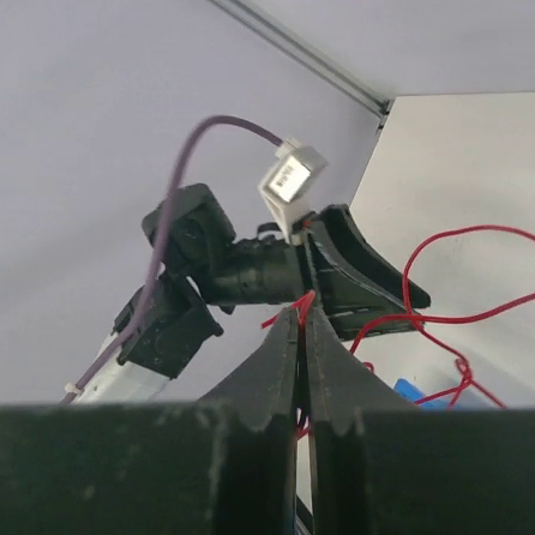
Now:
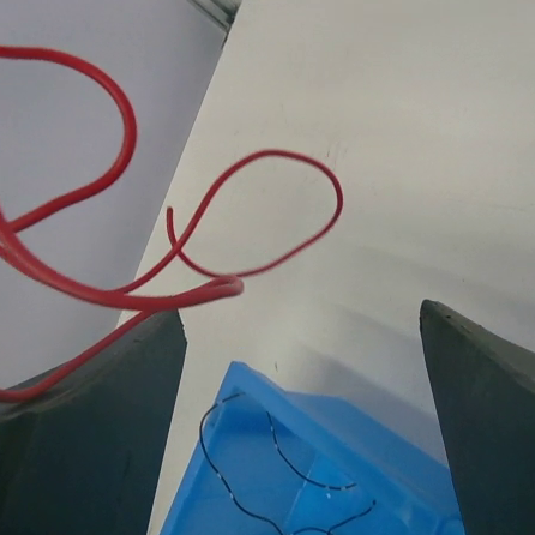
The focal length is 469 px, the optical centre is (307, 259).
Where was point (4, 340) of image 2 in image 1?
[224, 337]
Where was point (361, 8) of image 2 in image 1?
[486, 134]
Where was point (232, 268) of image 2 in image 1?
hidden
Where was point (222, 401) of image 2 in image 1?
hidden
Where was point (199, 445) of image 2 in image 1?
hidden
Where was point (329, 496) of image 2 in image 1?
hidden
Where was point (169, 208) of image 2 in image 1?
hidden
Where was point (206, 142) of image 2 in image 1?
[365, 210]
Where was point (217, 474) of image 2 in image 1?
hidden
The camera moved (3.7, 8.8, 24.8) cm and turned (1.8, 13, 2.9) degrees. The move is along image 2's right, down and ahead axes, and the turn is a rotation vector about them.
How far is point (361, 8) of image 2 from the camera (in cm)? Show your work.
In image 1: (486, 134)
Lens distortion: small
Corrected for the turn = (486, 134) rotated by (-1.8, -13, -2.9) degrees = (365, 150)
Parallax in y = 150 − 8 = 142 px
Pixels from centre = 150 − 259 = -109 px
Depth = (focal length × move down − pixels from centre × move ahead) / parallax = (469 × 8.8 − (-109) × 24.8) / 142 = (4127.2 − (-2703.2)) / 142 = 6830.4 / 142 = 48.1 cm
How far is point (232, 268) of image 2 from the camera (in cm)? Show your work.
In image 1: hidden, so can't triangulate
Depth by eye ≈ 49.2 cm
